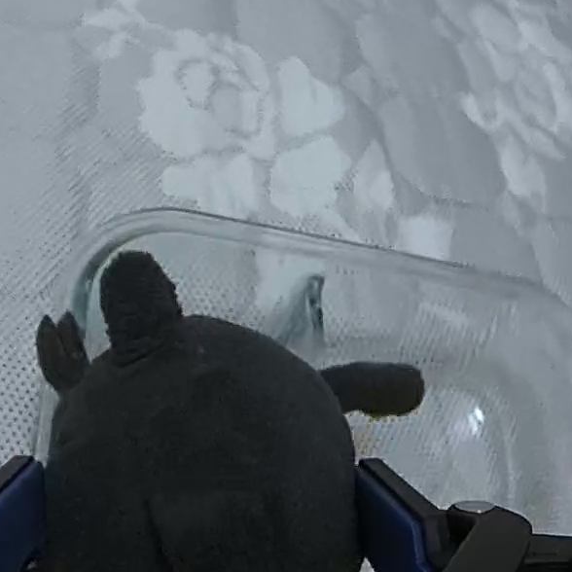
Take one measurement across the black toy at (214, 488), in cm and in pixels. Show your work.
Real size ~ 6.1 cm
Edges: (51, 439), (358, 532)
Size in pixels = sqrt((358 - 51)**2 + (532 - 439)**2) = 321 px
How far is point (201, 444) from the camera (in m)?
0.127
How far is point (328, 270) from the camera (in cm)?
28.9
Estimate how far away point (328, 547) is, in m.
0.124
